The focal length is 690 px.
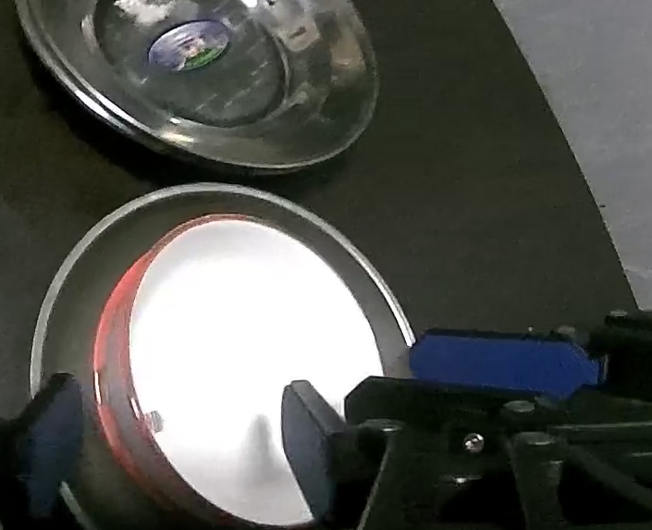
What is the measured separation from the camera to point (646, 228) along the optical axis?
1.390ft

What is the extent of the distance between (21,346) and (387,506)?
0.160 metres

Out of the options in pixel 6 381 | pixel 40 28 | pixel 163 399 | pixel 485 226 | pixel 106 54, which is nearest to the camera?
pixel 163 399

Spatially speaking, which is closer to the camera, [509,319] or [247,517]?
[247,517]

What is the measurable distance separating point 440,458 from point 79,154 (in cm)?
19.2

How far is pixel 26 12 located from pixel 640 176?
1.237 ft

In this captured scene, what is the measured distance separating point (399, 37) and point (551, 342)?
25.0 cm

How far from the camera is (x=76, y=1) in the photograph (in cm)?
25.3

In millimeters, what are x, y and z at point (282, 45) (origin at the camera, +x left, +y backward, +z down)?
(18, -313, -102)

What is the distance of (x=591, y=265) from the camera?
41.3cm

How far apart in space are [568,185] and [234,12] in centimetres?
24.7

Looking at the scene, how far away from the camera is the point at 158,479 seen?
15.3 cm

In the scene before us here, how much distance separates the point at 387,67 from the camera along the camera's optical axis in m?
0.370

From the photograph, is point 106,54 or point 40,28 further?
point 106,54

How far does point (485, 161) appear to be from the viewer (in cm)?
38.8

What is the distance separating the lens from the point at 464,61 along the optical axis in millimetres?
419

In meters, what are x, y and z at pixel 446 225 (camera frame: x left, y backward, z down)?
(-0.061, -0.345, -0.019)

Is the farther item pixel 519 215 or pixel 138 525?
pixel 519 215

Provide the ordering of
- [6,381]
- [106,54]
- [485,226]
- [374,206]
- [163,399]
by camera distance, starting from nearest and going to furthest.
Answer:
1. [163,399]
2. [6,381]
3. [106,54]
4. [374,206]
5. [485,226]

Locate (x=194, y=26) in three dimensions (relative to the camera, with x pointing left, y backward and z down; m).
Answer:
(0.056, -0.291, -0.106)

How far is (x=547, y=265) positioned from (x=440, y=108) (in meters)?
0.107

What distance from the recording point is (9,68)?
240 millimetres

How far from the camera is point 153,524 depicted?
15.9 centimetres
